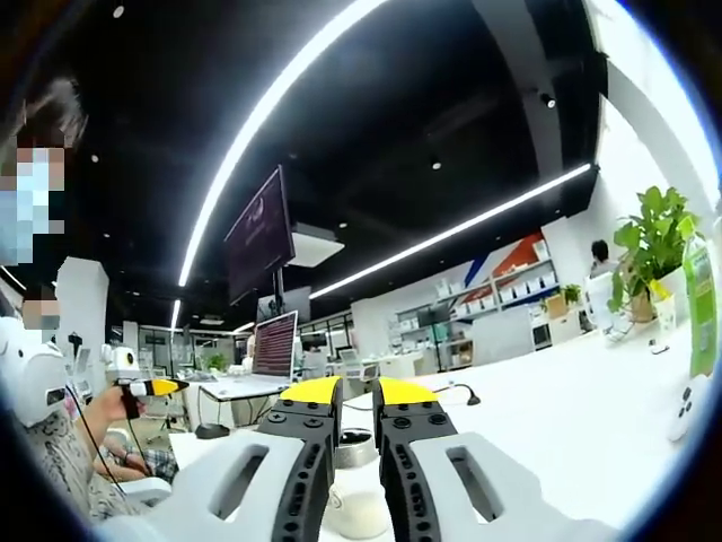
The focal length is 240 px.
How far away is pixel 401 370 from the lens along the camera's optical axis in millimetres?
3229

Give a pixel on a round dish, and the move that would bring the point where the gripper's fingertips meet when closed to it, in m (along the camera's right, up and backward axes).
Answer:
[354, 446], offset (-0.015, -0.086, -0.023)

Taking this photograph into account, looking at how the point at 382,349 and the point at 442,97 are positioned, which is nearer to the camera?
the point at 442,97

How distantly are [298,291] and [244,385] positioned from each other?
1517 mm

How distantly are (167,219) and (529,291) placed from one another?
6569mm

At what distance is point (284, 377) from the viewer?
2.207 feet

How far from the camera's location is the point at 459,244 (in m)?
4.703

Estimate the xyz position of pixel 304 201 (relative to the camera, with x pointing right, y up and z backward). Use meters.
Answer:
(-0.717, 0.888, -2.963)

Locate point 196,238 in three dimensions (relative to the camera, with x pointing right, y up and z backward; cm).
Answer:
(-217.5, 41.0, -263.2)

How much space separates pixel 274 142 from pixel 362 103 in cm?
95.0

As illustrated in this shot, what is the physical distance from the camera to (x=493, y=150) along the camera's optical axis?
239.8 centimetres

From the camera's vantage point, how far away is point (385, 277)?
218.53 inches

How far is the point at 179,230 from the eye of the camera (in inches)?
110.98

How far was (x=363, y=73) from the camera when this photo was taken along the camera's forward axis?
149.2 centimetres

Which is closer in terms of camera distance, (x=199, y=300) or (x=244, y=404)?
(x=244, y=404)

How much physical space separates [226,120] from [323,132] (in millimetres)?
974

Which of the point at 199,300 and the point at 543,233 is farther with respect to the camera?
the point at 199,300

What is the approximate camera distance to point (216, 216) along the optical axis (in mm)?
2790
